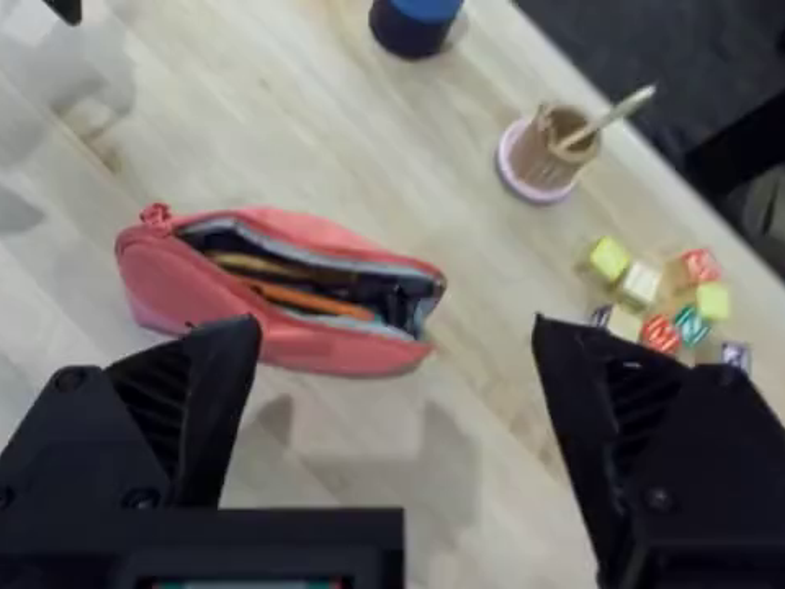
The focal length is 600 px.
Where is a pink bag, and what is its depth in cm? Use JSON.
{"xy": [342, 296], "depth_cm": 42.1}
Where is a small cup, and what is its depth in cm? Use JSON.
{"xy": [542, 166], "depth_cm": 50.4}
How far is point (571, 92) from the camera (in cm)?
59.1
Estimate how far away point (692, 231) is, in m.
0.58
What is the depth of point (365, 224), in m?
0.50
